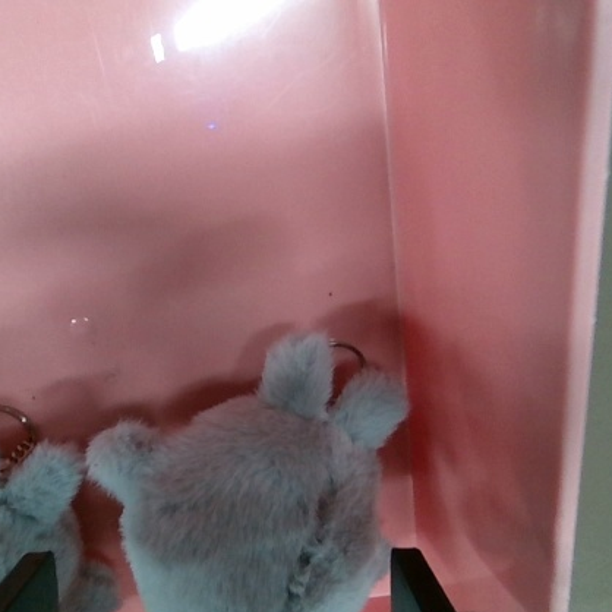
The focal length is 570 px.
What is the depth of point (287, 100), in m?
0.170
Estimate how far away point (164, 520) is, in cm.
16.3
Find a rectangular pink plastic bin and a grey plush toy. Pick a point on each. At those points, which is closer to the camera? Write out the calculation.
Rectangular pink plastic bin: at (68, 208), depth ≈ 18.3 cm
Grey plush toy: at (255, 548), depth ≈ 15.5 cm
Compare the depths: 15.5 < 18.3
Answer: grey plush toy
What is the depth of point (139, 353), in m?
0.206
